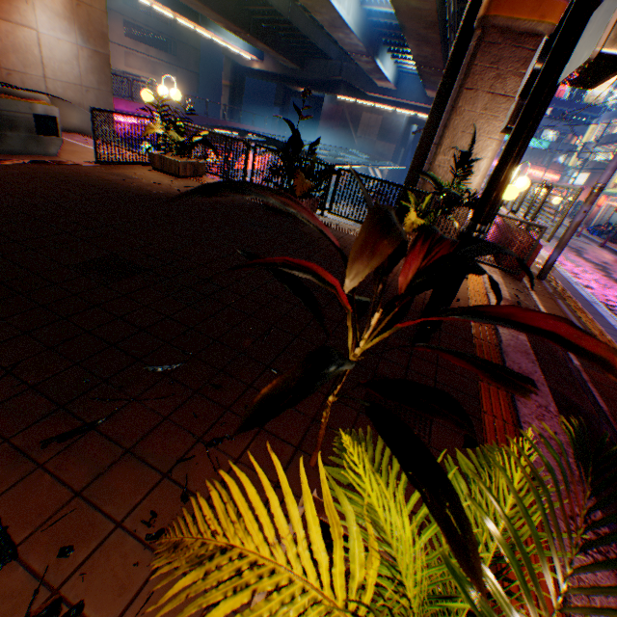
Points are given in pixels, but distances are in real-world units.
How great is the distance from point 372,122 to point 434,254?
2025 inches

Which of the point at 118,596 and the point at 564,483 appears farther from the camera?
the point at 118,596

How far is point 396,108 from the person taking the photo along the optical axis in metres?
34.9

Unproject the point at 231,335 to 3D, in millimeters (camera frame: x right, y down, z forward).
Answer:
(-747, 268, 3006)

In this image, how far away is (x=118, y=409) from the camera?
2062 mm

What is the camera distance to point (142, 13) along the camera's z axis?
1499 inches

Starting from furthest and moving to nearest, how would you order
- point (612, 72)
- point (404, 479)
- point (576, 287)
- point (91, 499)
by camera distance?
point (576, 287) > point (91, 499) > point (612, 72) > point (404, 479)

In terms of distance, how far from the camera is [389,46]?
24359 mm

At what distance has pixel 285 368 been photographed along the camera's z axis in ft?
9.10

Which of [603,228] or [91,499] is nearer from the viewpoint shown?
[91,499]

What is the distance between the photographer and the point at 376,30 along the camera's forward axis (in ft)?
71.0

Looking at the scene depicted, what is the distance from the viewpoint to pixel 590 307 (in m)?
7.22

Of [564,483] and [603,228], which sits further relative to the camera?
[603,228]

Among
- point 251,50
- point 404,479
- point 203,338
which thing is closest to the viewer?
point 404,479

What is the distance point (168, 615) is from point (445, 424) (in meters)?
2.22

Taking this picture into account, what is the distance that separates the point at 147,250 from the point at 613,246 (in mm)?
28094

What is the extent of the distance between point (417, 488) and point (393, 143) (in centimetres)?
5092

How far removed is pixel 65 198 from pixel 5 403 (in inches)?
183

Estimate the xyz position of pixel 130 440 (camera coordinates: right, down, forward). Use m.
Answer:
(-1.10, 0.81, 1.90)

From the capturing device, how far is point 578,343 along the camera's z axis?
18.7 inches

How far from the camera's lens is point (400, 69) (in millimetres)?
30266

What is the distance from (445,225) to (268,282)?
5879mm

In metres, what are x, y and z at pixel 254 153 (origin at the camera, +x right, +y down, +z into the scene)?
(-1.48, -4.28, 8.52)
